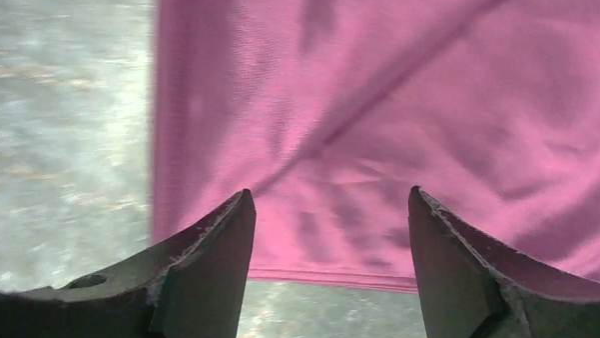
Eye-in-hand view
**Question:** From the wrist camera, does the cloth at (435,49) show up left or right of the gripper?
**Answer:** That's right.

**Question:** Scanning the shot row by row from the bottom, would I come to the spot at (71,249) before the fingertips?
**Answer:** Yes.

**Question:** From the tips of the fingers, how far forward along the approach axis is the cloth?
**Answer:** About 7.8 centimeters.

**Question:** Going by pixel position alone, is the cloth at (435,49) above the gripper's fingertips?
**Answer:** Yes.

